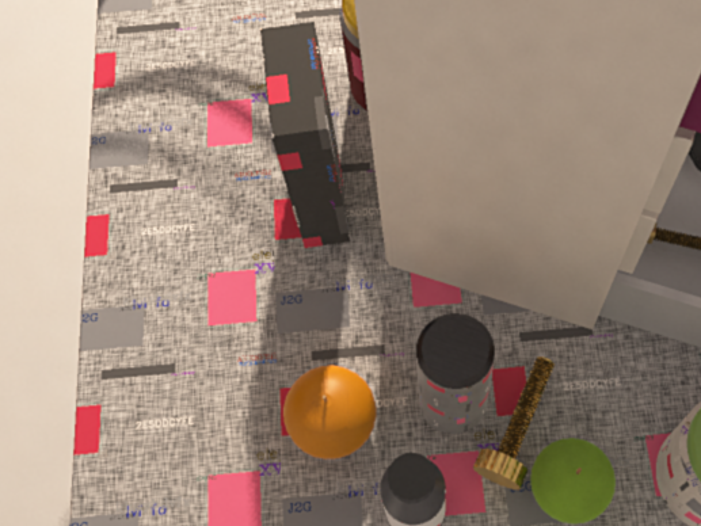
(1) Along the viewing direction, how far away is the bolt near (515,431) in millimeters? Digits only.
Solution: 745
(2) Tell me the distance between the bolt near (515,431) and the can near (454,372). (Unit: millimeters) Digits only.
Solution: 119
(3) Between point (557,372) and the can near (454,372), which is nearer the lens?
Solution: can near (454,372)
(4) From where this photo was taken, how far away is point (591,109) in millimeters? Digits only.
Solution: 523
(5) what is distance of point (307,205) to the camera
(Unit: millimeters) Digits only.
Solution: 775
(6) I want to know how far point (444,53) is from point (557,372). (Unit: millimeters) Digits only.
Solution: 346
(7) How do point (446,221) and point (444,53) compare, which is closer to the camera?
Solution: point (444,53)
